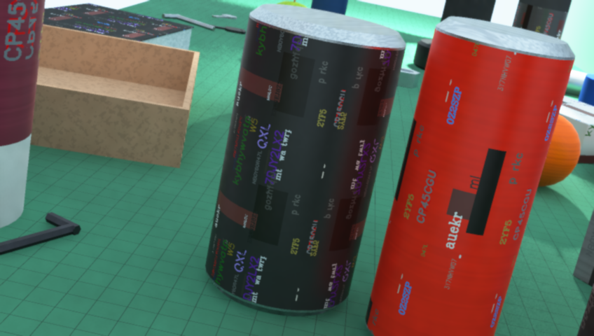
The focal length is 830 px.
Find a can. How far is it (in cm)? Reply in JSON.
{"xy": [301, 157], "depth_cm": 32.4}
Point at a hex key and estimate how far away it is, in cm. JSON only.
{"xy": [188, 21], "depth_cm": 109.9}
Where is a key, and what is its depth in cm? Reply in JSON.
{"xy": [231, 29], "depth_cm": 109.6}
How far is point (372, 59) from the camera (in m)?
0.318
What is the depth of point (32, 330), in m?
0.300
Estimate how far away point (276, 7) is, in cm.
34.4
